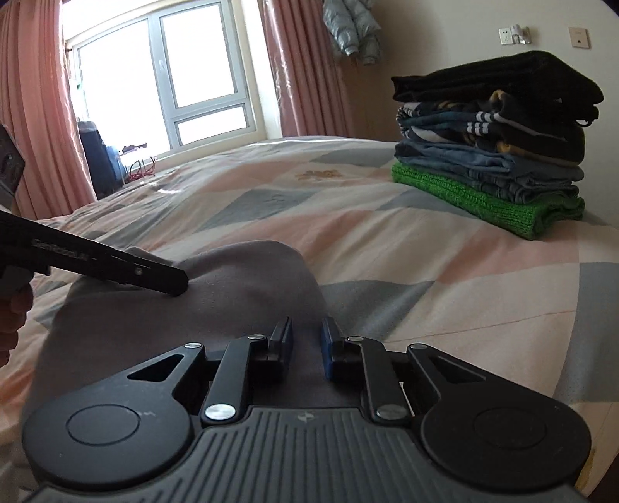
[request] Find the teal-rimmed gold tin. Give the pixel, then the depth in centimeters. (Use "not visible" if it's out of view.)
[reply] not visible
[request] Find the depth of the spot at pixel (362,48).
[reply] 143.7 cm
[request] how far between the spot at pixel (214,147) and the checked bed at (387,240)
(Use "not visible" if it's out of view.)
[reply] 256.2 cm
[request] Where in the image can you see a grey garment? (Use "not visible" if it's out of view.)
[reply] (240,294)
